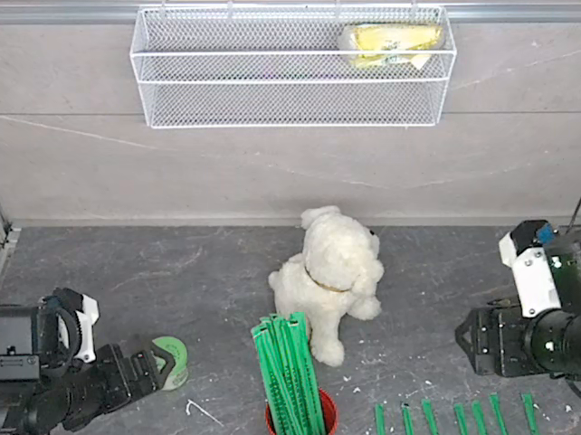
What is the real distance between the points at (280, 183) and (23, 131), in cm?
44.9
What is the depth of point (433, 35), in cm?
85.6
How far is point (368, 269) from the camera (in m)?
0.928
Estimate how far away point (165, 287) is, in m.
1.143
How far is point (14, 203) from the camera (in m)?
1.248
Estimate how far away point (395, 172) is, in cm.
119.0
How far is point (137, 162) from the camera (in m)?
1.184
